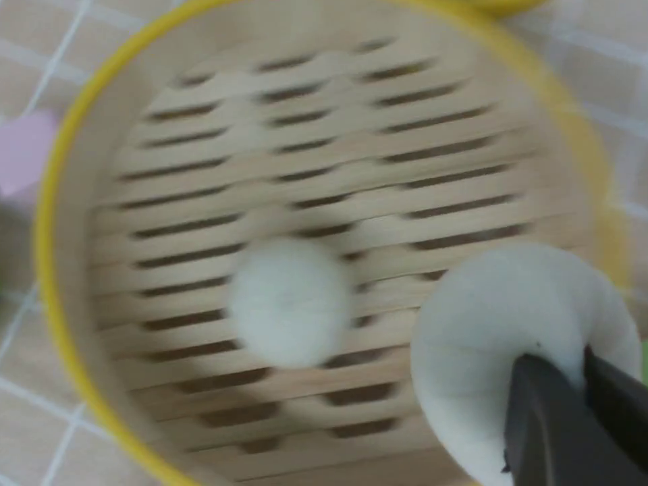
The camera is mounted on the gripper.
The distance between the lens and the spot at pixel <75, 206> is 10.5 in.
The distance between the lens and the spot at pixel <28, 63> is 12.5 in.
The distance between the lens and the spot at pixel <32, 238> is 11.8 in.
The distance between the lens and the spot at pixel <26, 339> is 11.4 in.
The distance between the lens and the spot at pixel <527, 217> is 10.5 in.
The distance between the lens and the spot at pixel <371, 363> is 10.1 in.
